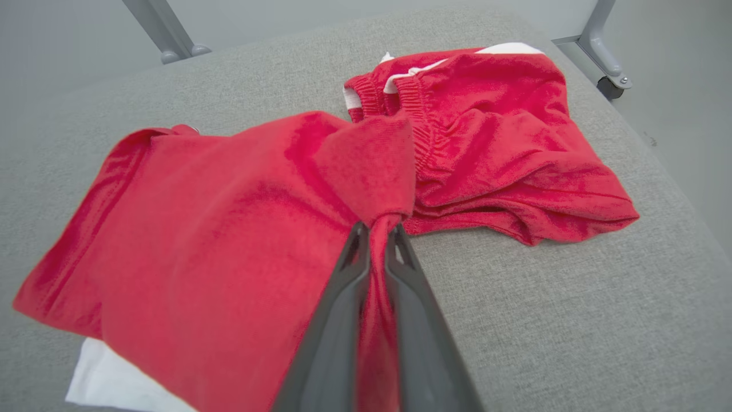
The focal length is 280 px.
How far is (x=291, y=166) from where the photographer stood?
11.9cm

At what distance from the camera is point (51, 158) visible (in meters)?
0.251

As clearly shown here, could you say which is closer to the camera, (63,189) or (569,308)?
(569,308)

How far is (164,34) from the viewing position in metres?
0.544

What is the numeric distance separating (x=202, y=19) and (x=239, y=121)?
0.448m

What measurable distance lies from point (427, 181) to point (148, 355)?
167mm

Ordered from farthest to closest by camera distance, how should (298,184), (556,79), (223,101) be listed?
1. (223,101)
2. (556,79)
3. (298,184)

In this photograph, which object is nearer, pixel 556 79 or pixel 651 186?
pixel 651 186

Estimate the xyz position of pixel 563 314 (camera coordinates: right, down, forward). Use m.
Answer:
(0.112, 0.063, 0.157)

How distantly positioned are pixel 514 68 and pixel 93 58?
77.7 cm

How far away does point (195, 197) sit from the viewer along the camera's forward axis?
14.7 cm

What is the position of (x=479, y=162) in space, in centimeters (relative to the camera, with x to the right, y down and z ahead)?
(6.5, -2.4, 16.1)

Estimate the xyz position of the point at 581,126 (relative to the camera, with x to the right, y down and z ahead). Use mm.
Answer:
(174, -63, 223)

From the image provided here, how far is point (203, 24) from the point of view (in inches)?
21.19

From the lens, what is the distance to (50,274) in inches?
6.19

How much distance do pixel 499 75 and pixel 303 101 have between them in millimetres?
162

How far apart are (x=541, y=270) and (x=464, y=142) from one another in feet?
0.299

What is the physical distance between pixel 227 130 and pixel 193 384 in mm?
195

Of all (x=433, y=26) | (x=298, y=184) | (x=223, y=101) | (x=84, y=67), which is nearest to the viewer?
(x=298, y=184)

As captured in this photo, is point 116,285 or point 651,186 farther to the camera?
point 651,186

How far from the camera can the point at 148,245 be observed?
14.8cm

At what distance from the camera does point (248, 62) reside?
0.305m

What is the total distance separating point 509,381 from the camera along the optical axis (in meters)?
0.145
